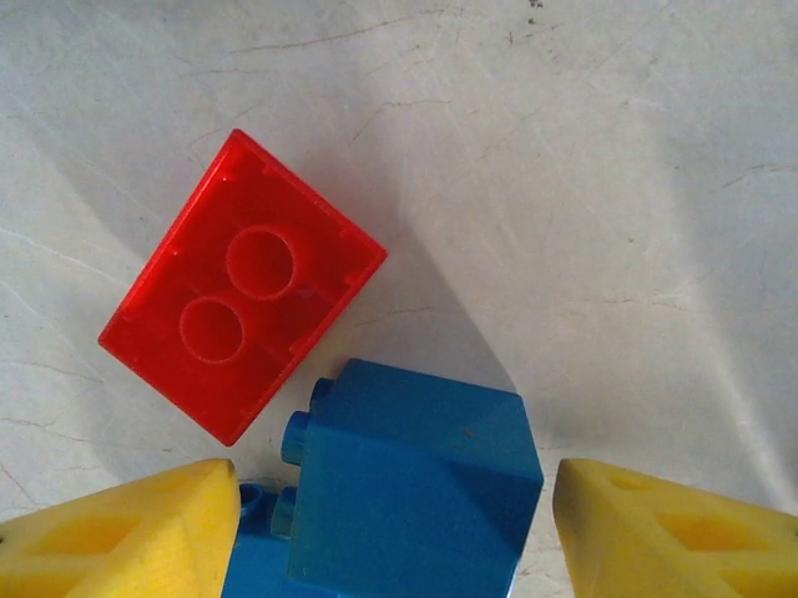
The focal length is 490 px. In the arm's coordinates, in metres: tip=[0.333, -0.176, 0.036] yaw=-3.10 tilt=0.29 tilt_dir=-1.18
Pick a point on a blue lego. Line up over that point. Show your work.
Blue lego: at (414, 501)
Spot straight below the gripper: (396, 485)
Offset right in the image ~ 0.004 m
Offset up in the image ~ 0.006 m, ignoring height (the point only appears below the landing spot because of the viewpoint)
Image right, in the arm's axes = (cos(yaw), sin(yaw)) = (cos(-3.10), sin(-3.10)) = (-0.999, -0.042)
Image up, in the arm's axes = (-sin(yaw), cos(yaw)) = (0.042, -0.999)
Move = offset right * image right + offset up * image up = 0.004 * (-0.999, -0.042) + 0.006 * (0.042, -0.999) = (-0.004, -0.006) m
New position = tip + move = (0.333, -0.176) + (-0.004, -0.006) = (0.329, -0.182) m
Distance to move = sqrt((-0.004)**2 + (-0.006)**2) = 0.007 m
Already lined up (within 0.02 m)? 0.007 < 0.02, so yes
